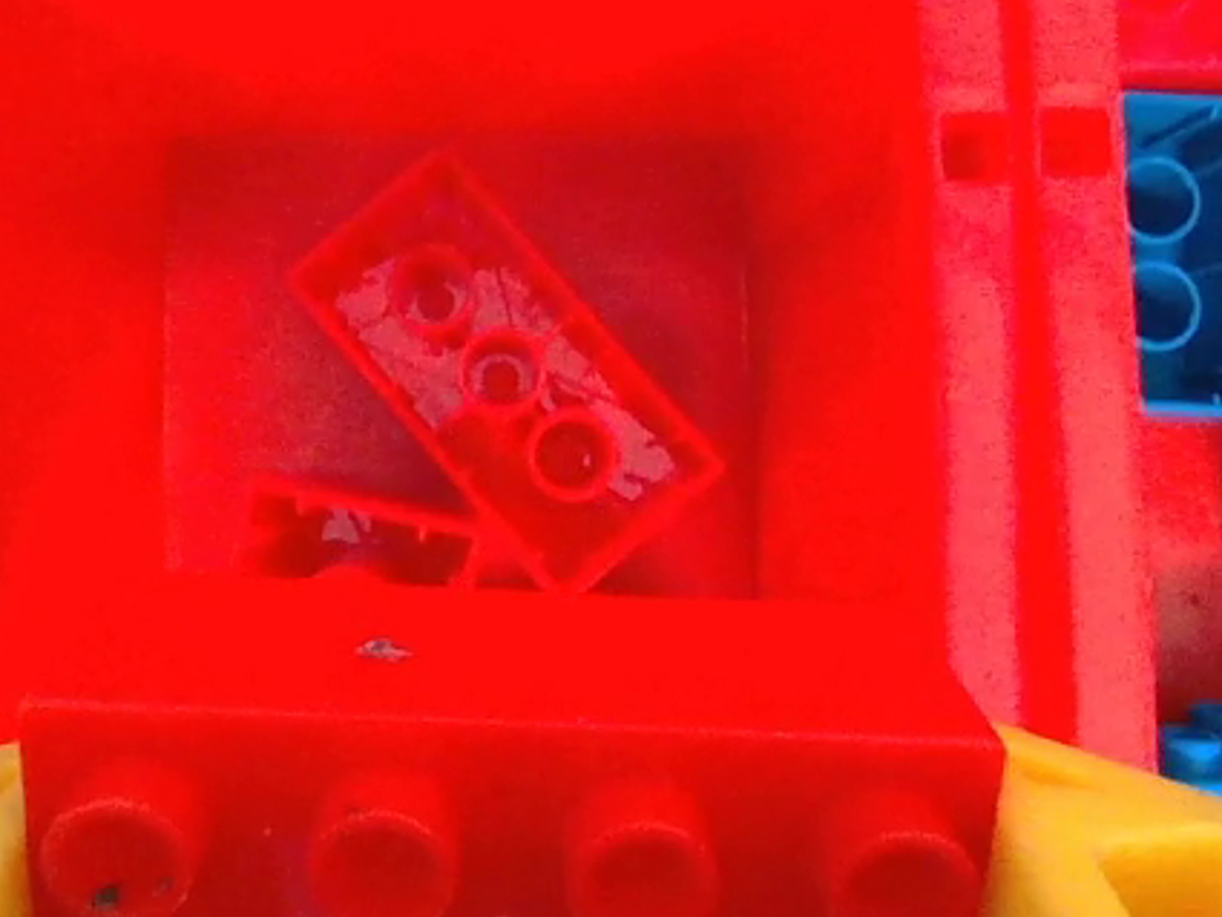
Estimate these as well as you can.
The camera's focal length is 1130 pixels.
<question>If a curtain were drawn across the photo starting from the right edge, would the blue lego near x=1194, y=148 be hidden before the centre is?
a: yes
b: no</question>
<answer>a</answer>
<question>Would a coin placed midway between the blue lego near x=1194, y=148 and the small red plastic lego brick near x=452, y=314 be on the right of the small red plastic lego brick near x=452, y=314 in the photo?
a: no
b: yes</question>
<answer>b</answer>
